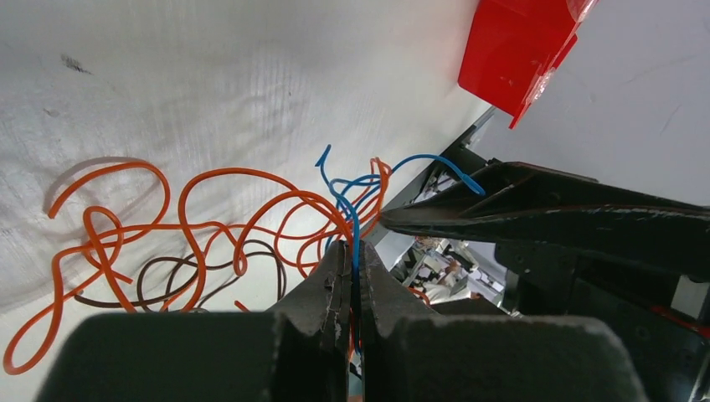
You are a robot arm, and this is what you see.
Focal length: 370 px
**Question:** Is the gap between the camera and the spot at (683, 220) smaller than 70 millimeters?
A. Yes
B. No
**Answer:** B. No

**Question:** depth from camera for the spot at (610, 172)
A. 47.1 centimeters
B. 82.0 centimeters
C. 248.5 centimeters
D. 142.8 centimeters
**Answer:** B. 82.0 centimeters

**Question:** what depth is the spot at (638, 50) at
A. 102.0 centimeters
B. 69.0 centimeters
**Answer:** B. 69.0 centimeters

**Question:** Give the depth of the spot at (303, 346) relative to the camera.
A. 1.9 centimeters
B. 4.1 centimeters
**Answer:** B. 4.1 centimeters

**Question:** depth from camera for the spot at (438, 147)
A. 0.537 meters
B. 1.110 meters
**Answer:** A. 0.537 meters

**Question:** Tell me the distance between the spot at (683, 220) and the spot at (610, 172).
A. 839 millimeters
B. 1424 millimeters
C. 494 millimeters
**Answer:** A. 839 millimeters

